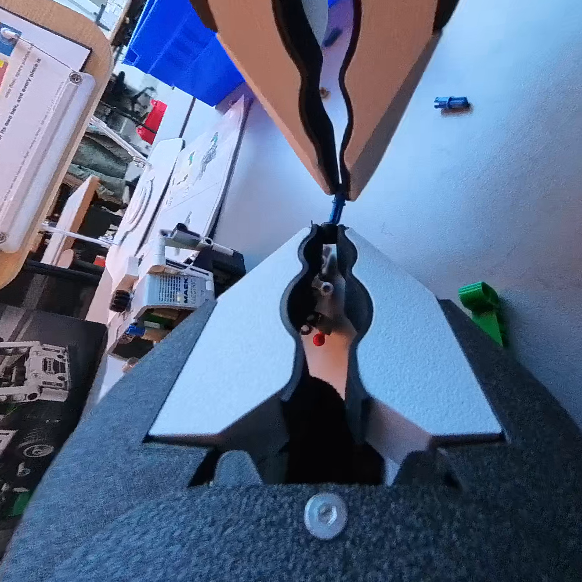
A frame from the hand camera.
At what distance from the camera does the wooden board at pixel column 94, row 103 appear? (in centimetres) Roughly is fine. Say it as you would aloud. forty-three centimetres
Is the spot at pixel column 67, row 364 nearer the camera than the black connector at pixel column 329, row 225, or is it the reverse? the black connector at pixel column 329, row 225
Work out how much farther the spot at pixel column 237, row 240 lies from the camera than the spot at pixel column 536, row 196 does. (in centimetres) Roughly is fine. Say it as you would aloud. seventeen centimetres
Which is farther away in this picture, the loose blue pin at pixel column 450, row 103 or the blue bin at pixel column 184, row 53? the blue bin
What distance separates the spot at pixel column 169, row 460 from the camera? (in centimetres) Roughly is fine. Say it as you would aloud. six centimetres
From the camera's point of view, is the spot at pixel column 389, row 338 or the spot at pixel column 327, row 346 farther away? the spot at pixel column 327, row 346
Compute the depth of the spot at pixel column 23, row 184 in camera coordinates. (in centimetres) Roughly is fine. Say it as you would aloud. forty-one centimetres
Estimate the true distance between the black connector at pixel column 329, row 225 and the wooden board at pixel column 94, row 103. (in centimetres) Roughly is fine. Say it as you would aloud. forty-three centimetres
